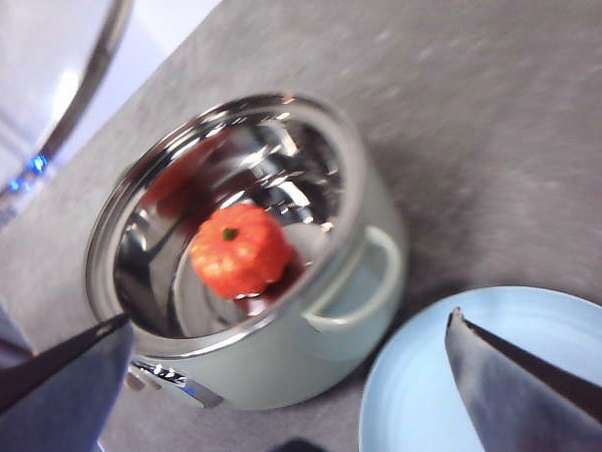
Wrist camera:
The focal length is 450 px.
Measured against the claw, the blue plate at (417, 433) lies right.
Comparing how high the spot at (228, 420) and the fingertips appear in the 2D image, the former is lower.
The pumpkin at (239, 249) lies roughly 213 mm from the fingertips.
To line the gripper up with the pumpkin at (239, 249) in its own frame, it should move 39 mm left and 60 mm down.
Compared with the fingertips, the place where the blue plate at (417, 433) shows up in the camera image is lower.
